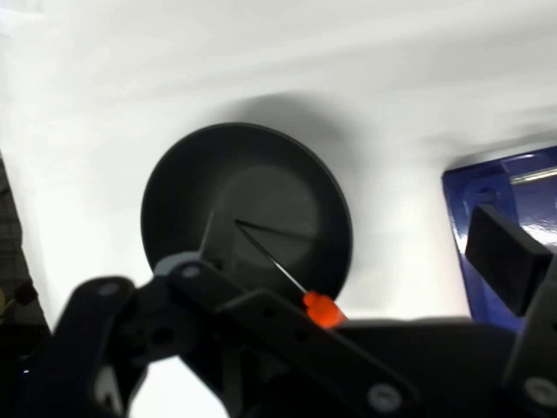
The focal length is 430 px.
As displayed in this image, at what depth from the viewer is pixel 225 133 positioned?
364 millimetres

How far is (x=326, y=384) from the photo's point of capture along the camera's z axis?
0.071 meters

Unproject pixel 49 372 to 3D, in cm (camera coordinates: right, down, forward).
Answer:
(-4.2, 3.0, 8.0)

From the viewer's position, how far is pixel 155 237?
15.92 inches

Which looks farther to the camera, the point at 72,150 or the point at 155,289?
the point at 72,150

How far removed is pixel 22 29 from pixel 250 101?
29.8cm

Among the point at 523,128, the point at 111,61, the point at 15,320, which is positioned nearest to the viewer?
the point at 523,128

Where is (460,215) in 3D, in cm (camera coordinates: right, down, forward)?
(14.2, 0.5, 32.8)

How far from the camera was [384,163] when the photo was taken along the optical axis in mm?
369

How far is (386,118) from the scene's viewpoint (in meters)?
0.363

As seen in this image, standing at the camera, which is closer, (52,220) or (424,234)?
(424,234)

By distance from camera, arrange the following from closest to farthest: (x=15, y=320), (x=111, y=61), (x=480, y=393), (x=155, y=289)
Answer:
(x=480, y=393)
(x=155, y=289)
(x=111, y=61)
(x=15, y=320)

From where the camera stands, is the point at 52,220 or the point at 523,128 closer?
the point at 523,128

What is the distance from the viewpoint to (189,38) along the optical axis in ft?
1.429

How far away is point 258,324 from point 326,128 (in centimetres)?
32.2

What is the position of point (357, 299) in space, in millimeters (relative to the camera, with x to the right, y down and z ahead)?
(74, 85, 395)

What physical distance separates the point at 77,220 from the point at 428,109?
43.1 cm

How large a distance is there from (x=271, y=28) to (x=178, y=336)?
0.358m

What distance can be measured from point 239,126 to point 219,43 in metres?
0.124

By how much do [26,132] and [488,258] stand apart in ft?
1.852

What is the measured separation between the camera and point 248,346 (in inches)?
3.42

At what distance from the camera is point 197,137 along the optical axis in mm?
367

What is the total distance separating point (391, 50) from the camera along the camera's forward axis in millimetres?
355
